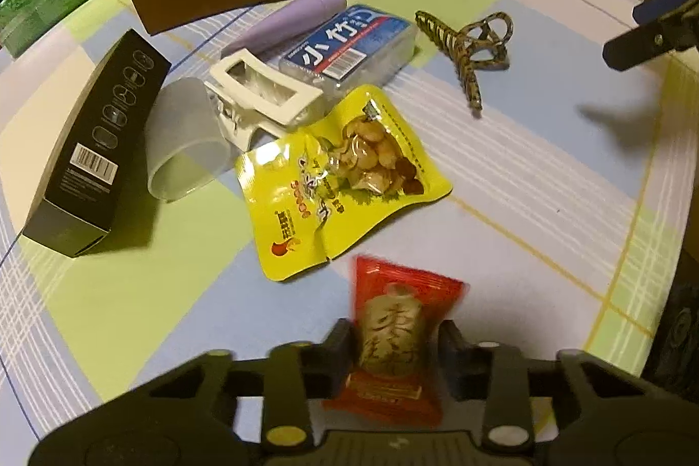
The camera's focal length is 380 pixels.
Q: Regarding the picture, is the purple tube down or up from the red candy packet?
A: up
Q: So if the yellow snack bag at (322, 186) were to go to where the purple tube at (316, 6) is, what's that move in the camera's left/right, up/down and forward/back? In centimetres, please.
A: left: 2.4, then up: 14.5, then forward: 5.7
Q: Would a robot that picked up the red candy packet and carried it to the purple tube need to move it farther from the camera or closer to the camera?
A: farther
